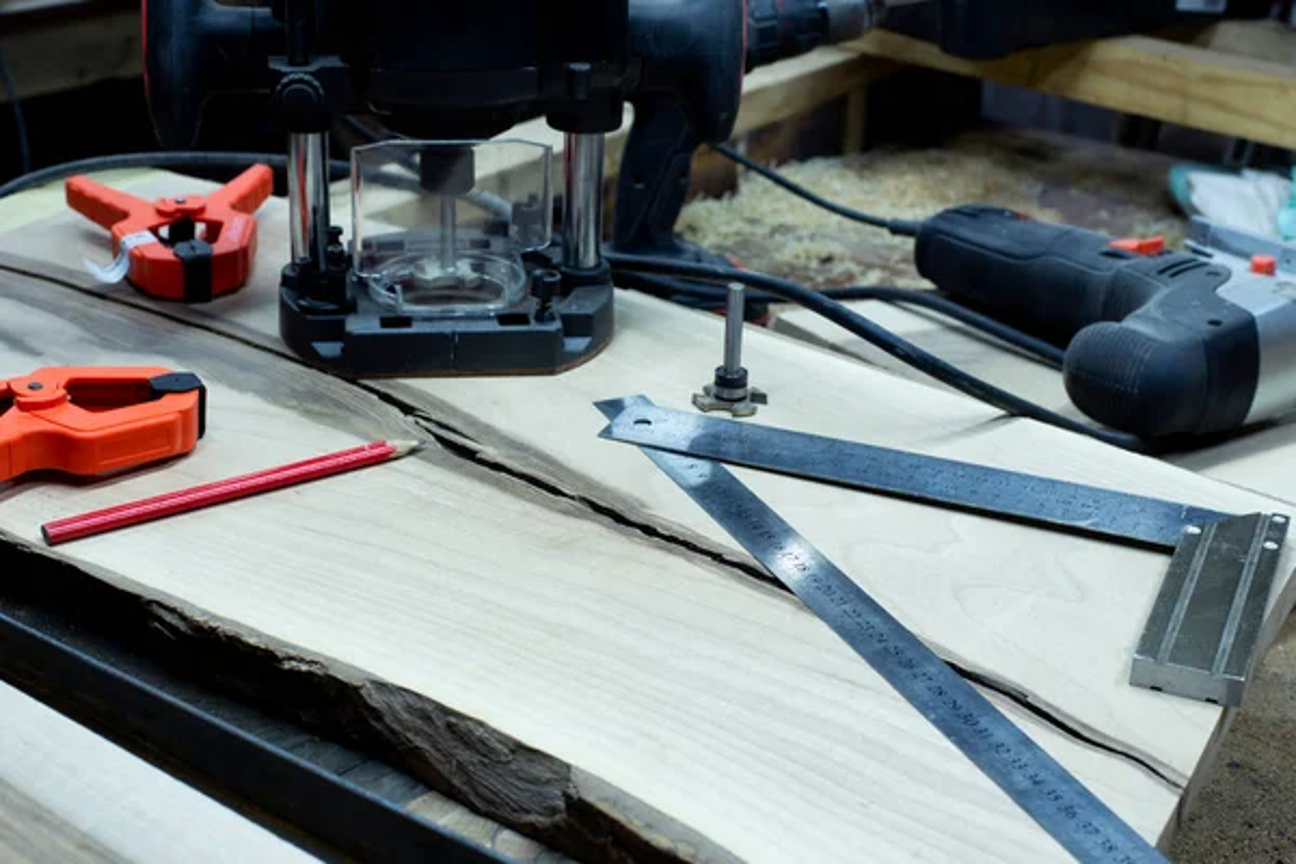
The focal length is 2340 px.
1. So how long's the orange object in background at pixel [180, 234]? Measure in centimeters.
About 9.5 centimeters.
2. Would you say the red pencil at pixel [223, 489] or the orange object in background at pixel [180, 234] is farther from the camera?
The orange object in background.
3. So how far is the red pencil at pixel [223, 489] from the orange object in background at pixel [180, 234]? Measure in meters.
About 0.247 meters.
